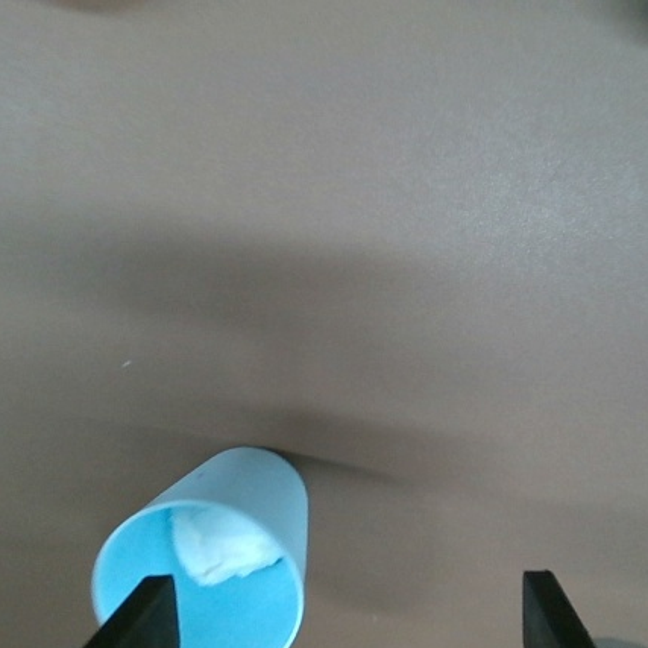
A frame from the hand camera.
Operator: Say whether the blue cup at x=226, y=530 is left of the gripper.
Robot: Yep.
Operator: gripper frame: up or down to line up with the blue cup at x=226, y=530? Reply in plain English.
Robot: For pointing at the blue cup at x=226, y=530, the required vertical shift in the gripper frame is down.
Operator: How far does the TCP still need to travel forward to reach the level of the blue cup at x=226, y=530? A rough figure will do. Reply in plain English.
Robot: Along the gripper's pointing direction, the blue cup at x=226, y=530 lies ahead of the fingertips by 0.10 metres.
